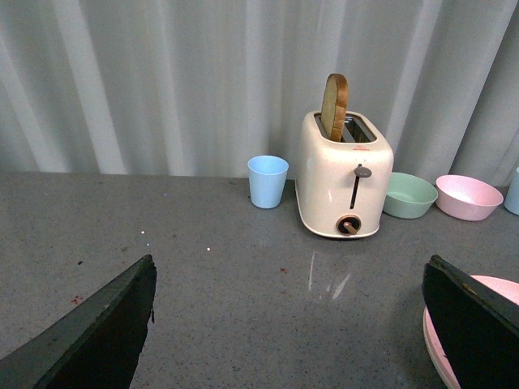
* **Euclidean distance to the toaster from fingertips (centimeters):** 40
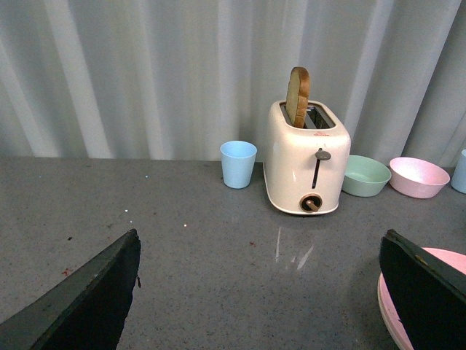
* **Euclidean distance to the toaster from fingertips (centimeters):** 40
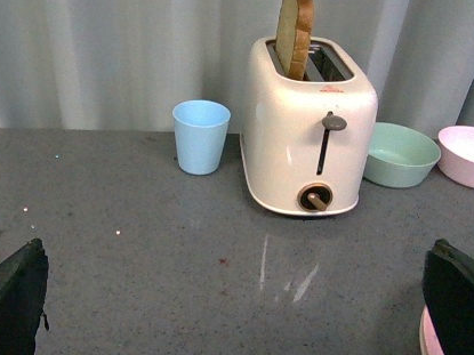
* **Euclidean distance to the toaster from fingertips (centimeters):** 40
